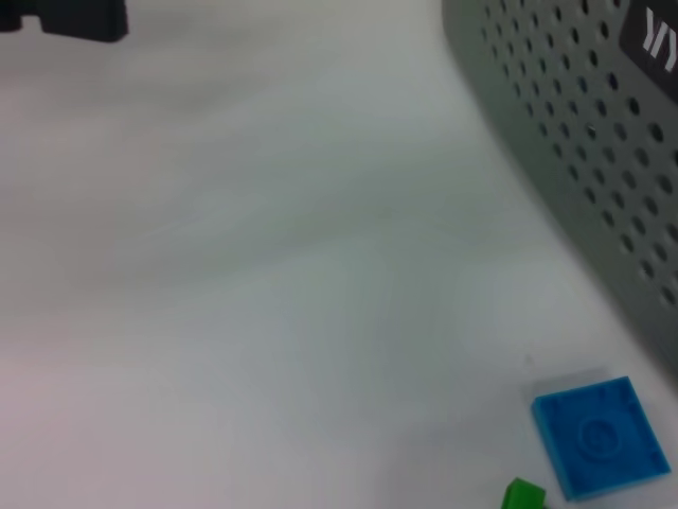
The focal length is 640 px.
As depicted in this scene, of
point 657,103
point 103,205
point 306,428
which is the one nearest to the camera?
point 657,103

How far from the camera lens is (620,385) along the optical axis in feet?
0.71

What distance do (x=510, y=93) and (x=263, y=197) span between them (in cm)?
10.8

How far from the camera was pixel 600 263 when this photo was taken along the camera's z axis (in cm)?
22.6

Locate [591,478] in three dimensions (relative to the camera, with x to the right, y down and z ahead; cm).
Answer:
(7.6, 6.8, 20.0)

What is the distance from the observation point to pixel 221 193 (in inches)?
10.91

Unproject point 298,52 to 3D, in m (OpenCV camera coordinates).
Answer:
(-0.023, -0.102, 0.319)

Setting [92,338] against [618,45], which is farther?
[92,338]

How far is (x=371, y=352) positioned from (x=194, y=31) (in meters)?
0.20

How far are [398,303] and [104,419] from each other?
0.11 m

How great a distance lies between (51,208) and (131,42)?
0.10 m

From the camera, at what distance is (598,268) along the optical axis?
0.753 ft

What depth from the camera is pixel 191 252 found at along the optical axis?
26.2 cm

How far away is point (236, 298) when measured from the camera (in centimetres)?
25.0

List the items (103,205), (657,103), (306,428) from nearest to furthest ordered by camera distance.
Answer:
(657,103)
(306,428)
(103,205)

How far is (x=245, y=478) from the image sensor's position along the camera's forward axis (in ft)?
0.71

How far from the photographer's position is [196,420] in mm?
226

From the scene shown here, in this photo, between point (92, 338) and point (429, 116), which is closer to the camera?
point (92, 338)

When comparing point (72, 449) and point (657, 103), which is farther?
point (72, 449)

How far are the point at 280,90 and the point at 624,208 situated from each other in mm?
171

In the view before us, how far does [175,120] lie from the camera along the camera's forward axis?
0.985 ft

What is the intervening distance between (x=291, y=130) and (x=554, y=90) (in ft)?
0.41

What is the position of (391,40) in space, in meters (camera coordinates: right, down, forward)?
(0.023, -0.107, 0.320)
